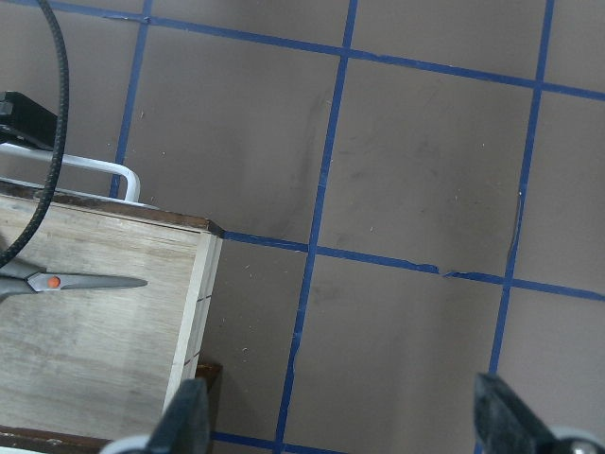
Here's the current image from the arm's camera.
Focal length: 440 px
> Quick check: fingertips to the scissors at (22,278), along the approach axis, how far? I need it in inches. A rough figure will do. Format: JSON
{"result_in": 9}
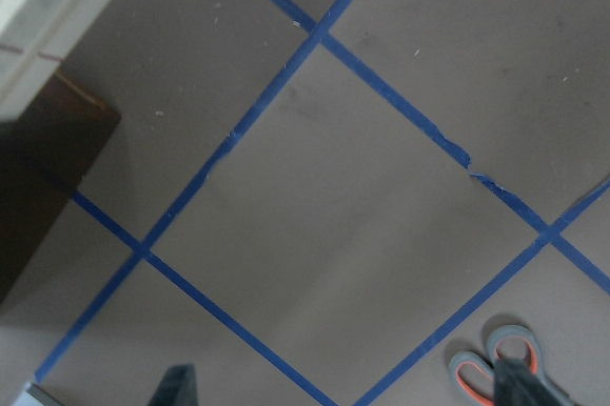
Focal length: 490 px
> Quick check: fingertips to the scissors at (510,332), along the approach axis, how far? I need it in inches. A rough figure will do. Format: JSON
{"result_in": 9}
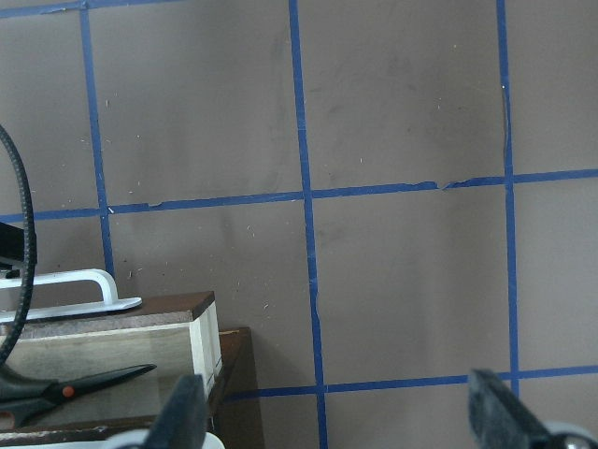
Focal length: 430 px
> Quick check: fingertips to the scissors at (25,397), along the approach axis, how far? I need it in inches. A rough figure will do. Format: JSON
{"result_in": 8}
